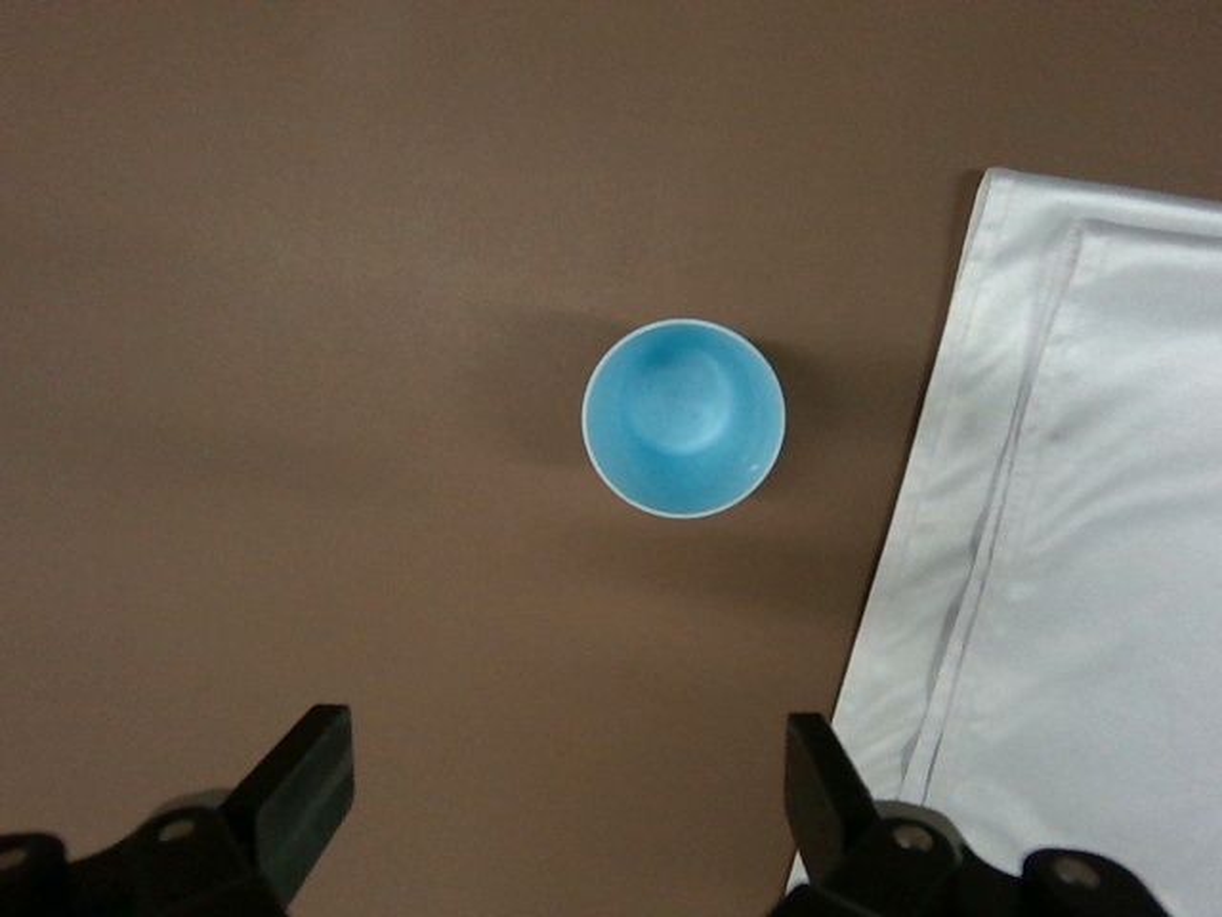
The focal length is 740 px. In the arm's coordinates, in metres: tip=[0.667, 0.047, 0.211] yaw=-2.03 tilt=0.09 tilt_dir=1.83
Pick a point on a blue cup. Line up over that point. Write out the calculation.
Blue cup: at (684, 402)
Going straight down, the gripper lands at: (625, 526)
Error right in the picture ≈ 0.029 m
Error up in the picture ≈ 0.063 m
Picture right, in the arm's axes = (cos(yaw), sin(yaw)) = (cos(-2.03), sin(-2.03)) = (-0.443, -0.896)
Picture up, in the arm's axes = (-sin(yaw), cos(yaw)) = (0.896, -0.443)
Move = error right × picture right + error up × picture up = 0.029 × (-0.443, -0.896) + 0.063 × (0.896, -0.443) = (0.044, -0.054) m
New position = tip + move = (0.667, 0.047) + (0.044, -0.054) = (0.711, -0.007) m
Distance to move = √(0.044² + (-0.054)²) = 0.070 m
Lined up before moving (within 0.02 m)? 0.070 ≥ 0.02, so no
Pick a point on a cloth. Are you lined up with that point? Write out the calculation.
Cloth: at (1033, 679)
Going straight down, the gripper lands at: (625, 526)
Error right in the picture ≈ 0.207 m
Error up in the picture ≈ -0.080 m
Picture right, in the arm's axes = (cos(yaw), sin(yaw)) = (cos(-2.03), sin(-2.03)) = (-0.443, -0.896)
Picture up, in the arm's axes = (-sin(yaw), cos(yaw)) = (0.896, -0.443)
Move = error right × picture right + error up × picture up = 0.207 × (-0.443, -0.896) + (-0.080) × (0.896, -0.443) = (-0.163, -0.150) m
New position = tip + move = (0.667, 0.047) + (-0.163, -0.150) = (0.504, -0.103) m
Distance to move = √((-0.163)² + (-0.150)²) = 0.222 m
Lined up (within 0.02 m)? 0.222 ≥ 0.02, so no
